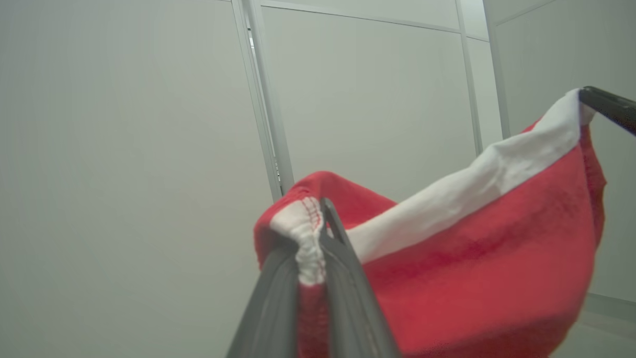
**Distance of the spot at pixel (258, 177) from the lens?**
690 mm

**What distance is the spot at pixel (157, 119) from the camera at?**
568 mm

**Estimate how far from the lens the spot at pixel (155, 10) is.**
577 mm

**Can you tell if the spot at pixel (112, 310) is more than 200 mm away from the camera? Return a boolean.**
true

**I'd like to know the distance between the spot at pixel (155, 10) and the spot at pixel (194, 340).**
769 mm

**the spot at pixel (295, 79) or the spot at pixel (194, 340) nearer to camera**
the spot at pixel (194, 340)

